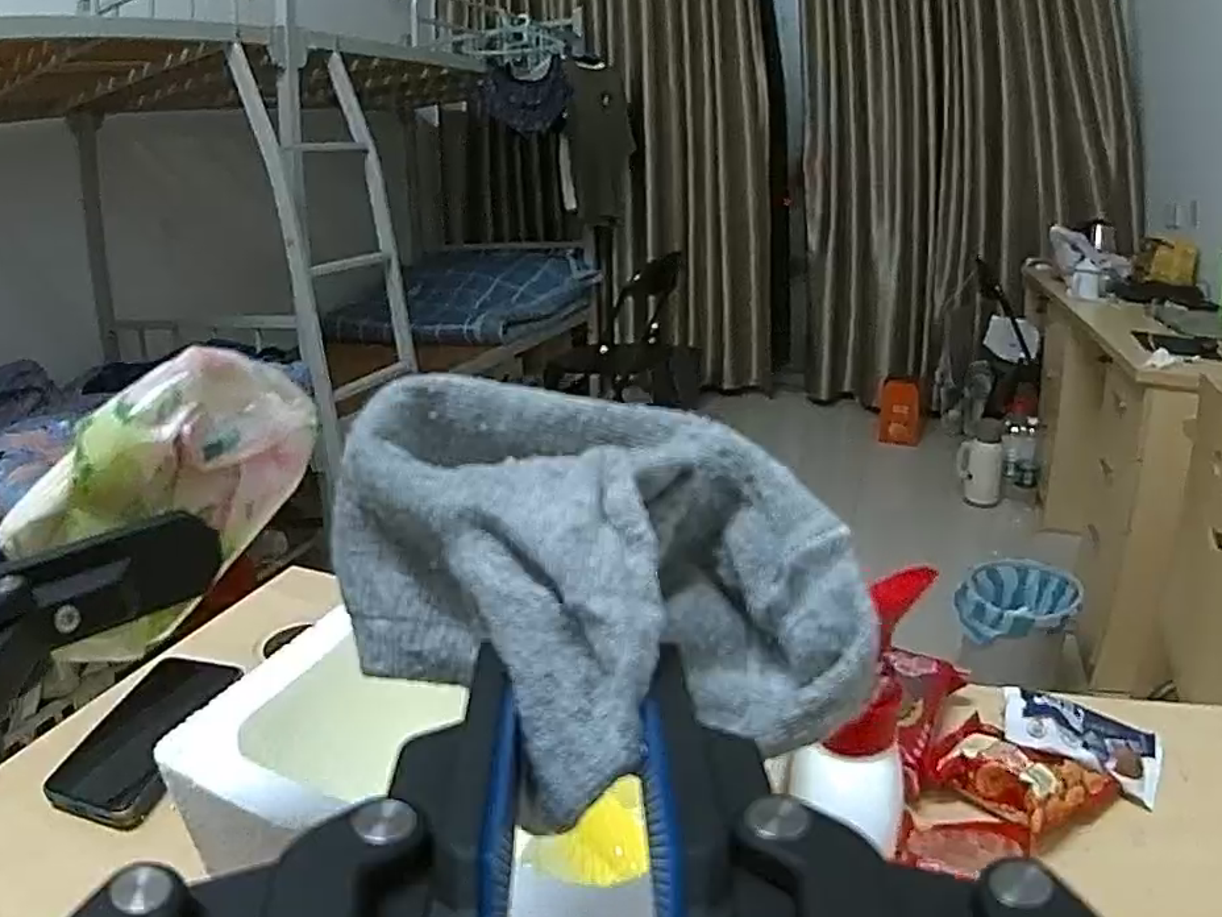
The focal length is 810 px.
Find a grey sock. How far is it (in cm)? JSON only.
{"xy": [590, 550], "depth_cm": 11.7}
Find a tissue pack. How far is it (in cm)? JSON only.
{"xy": [169, 457], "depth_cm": 15.6}
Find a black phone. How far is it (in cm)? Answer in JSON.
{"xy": [136, 747], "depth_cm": 41.6}
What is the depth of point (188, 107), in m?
2.424
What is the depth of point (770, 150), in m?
3.339
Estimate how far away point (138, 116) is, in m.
2.304
